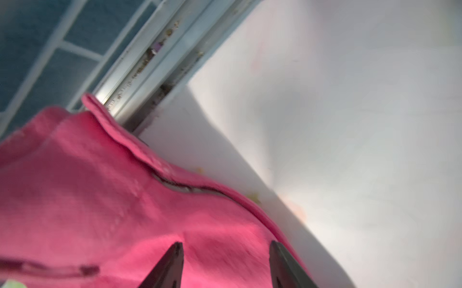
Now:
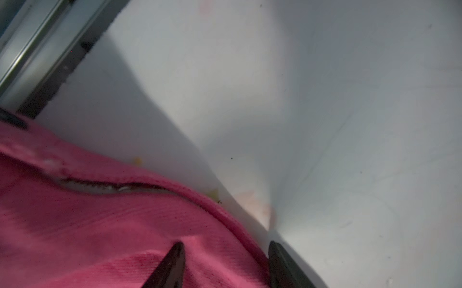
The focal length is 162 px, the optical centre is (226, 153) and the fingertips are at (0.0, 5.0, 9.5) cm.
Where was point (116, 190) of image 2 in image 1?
[190, 191]
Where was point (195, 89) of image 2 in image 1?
[245, 118]
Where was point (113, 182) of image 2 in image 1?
[192, 185]
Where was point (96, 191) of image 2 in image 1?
[180, 190]
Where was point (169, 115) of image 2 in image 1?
[226, 137]
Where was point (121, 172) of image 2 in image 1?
[196, 178]
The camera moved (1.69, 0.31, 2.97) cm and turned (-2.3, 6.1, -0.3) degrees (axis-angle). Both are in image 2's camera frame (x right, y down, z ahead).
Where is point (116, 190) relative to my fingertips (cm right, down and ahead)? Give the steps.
Match in image 1: (190, 191)
Lens distortion: small
Without the rotation = (190, 191) rotated by (2.3, -6.1, 0.3) degrees = (172, 185)
Parallax in x = 172 - 116 = 56 px
Pixels from centre = 172 - 226 = -54 px
Depth = (focal length * move right - pixels from centre * move ahead) / parallax = (162 * 1.69 - (-54) * 2.97) / 56 = (273.78 - (-160.38)) / 56 = 434.16 / 56 = 7.8 cm
Right of the camera = (x - centre x) * depth / focal length = (116 - 226) * 7.8 / 162 = -5.3 cm
Down from the camera = (y - centre y) * depth / focal length = (190 - 153) * 7.8 / 162 = 1.8 cm
Offset = (right, down, depth) - fingertips = (-5.3, 1.8, 7.8) - (0.0, 5.0, 9.5) = (-5.3, -3.2, -1.7) cm
Is that point where the fingertips would close? no
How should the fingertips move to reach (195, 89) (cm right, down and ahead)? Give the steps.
Match in image 1: (245, 118)
Lens distortion: small
Without the rotation = (245, 118) rotated by (2.3, -6.1, 0.3) degrees = (228, 111)
Parallax in x = 228 - 195 = 33 px
Pixels from centre = 228 - 226 = 2 px
Depth = (focal length * move right - pixels from centre * move ahead) / parallax = (162 * 1.69 - 2 * 2.97) / 33 = (273.78 - 5.94) / 33 = 267.84 / 33 = 8.1 cm
Right of the camera ~ -1.5 cm
Down from the camera ~ -3.0 cm
Offset = (right, down, depth) - fingertips = (-1.5, -3.0, 8.1) - (0.0, 5.0, 9.5) = (-1.5, -8.0, -1.4) cm
Is that point where the fingertips would close? no
